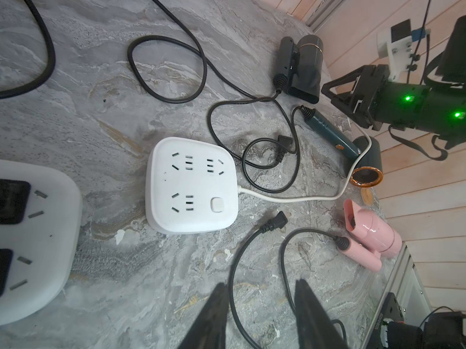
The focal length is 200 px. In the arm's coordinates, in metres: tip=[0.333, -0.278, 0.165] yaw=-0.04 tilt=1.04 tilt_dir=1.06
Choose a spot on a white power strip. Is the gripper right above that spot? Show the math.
White power strip: at (193, 183)
Going straight down, the gripper lands at: (174, 279)
Error right in the picture ~ -0.005 m (measured in the arm's xy plane; from this camera angle, the point appears right of the landing spot)
Error up in the picture ~ 0.088 m
Picture right, in the arm's axes = (cos(yaw), sin(yaw)) = (cos(-0.04), sin(-0.04)) = (0.999, -0.040)
Picture up, in the arm's axes = (-sin(yaw), cos(yaw)) = (0.040, 0.999)
Move = error right * picture right + error up * picture up = -0.005 * (0.999, -0.040) + 0.088 * (0.040, 0.999) = (-0.001, 0.088) m
Goal = tip + move = (0.333, -0.278) + (-0.001, 0.088) = (0.332, -0.190) m
Distance to move = sqrt((-0.001)**2 + 0.088**2) = 0.088 m
Lined up (within 0.02 m)? 0.088 >= 0.02, so no
